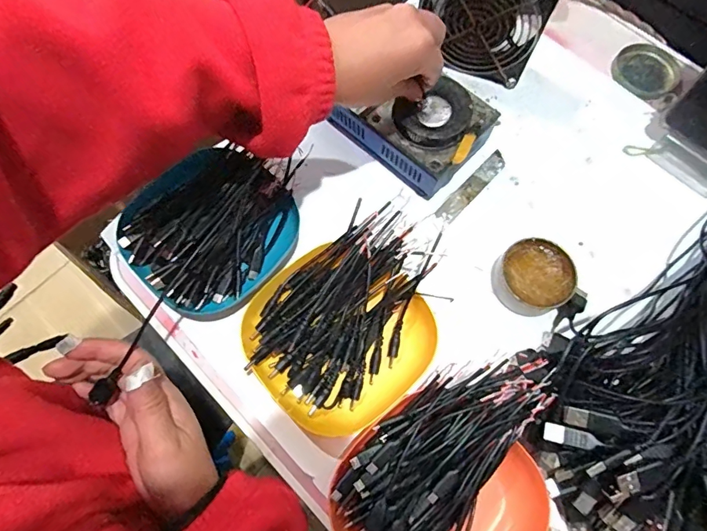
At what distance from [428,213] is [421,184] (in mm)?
30

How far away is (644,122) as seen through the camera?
1.533 feet

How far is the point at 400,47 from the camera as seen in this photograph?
31.2 centimetres

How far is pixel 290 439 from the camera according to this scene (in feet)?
1.190

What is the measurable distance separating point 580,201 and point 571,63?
6.64 inches

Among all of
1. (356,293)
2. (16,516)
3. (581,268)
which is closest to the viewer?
(16,516)

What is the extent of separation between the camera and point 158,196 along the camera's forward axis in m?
0.402

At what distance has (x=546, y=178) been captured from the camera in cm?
44.9

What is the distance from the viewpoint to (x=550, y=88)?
1.590ft

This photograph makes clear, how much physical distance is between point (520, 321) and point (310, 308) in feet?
0.602

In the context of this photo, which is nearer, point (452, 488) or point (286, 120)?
point (286, 120)

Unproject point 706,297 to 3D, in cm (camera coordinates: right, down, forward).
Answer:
(27.3, 2.5, 35.2)

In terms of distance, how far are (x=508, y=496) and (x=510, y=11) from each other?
0.412 m

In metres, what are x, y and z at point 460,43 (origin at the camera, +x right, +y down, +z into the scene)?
(0.107, -0.221, 0.454)

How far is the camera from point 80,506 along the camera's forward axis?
25.4cm

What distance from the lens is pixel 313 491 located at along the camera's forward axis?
0.343 meters

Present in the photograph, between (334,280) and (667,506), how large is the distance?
277 mm

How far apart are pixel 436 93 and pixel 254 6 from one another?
0.618 ft

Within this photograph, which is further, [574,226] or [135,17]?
[574,226]

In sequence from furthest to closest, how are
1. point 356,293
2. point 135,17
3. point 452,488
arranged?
point 356,293, point 452,488, point 135,17

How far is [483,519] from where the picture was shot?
1.113 ft

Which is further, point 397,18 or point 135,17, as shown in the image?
point 397,18

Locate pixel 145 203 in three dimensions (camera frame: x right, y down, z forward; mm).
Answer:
(-184, -54, 401)
